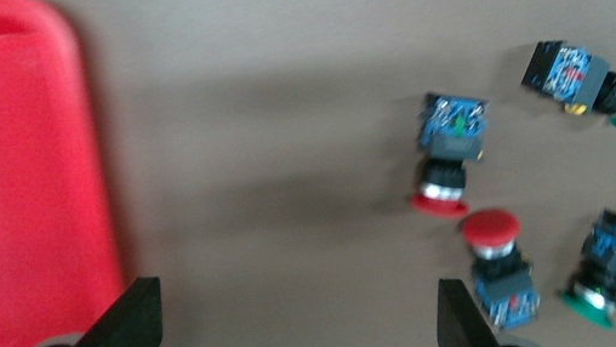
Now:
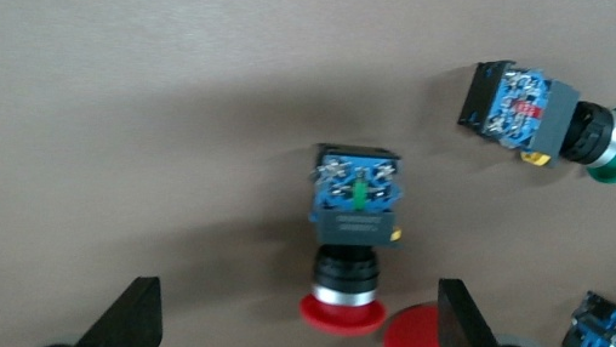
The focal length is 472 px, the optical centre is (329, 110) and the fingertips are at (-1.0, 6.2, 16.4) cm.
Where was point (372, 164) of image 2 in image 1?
[469, 105]
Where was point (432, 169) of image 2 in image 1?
[501, 114]
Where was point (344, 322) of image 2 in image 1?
[441, 210]
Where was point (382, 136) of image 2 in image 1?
[469, 90]
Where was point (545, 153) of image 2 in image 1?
[583, 104]
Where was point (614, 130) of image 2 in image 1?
out of view
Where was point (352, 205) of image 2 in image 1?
[454, 133]
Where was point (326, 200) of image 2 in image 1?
[437, 129]
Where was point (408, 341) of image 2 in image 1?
[482, 228]
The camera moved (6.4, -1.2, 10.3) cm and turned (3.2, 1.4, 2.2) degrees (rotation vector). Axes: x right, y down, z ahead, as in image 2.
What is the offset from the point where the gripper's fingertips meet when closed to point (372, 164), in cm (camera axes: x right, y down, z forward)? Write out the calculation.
In image 1: (469, 105)
Lens distortion: small
With the camera's turn undone = (469, 105) rotated by (-3.2, -1.4, -2.2) degrees = (457, 126)
Shift in x = 457 - 372 = 85 px
Pixels from centre = 457 - 329 = 128 px
Depth = (focal length * move right - pixels from centre * move ahead) / shift = (472 * 6.4 - 128 * 10.3) / 85 = (3020.8 - 1318.4) / 85 = 1702.4 / 85 = 20.0 cm
Right of the camera = (x - centre x) * depth / focal length = (372 - 329) * 20.0 / 472 = 1.8 cm
Down from the camera = (y - centre y) * depth / focal length = (164 - 110) * 20.0 / 472 = 2.3 cm
From the fingertips = (right, down, depth) - fingertips = (1.8, 2.3, 20.0) - (-1.0, 6.2, 16.4) = (2.8, -3.9, 3.6) cm
Is that point where the fingertips would close? no
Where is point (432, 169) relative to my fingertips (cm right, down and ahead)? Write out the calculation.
In image 1: (501, 114)
Lens distortion: small
With the camera's turn undone = (501, 114) rotated by (-3.2, -1.4, -2.2) degrees = (489, 134)
Shift in x = 489 - 432 = 57 px
Pixels from centre = 489 - 329 = 160 px
Depth = (focal length * move right - pixels from centre * move ahead) / shift = (472 * 6.4 - 160 * 10.3) / 57 = (3020.8 - 1648) / 57 = 1372.8 / 57 = 24.1 cm
Right of the camera = (x - centre x) * depth / focal length = (432 - 329) * 24.1 / 472 = 5.3 cm
Down from the camera = (y - centre y) * depth / focal length = (169 - 110) * 24.1 / 472 = 3.0 cm
From the fingertips = (right, down, depth) - fingertips = (5.3, 3.0, 24.1) - (-1.0, 6.2, 16.4) = (6.3, -3.2, 7.7) cm
Is that point where the fingertips would close? no
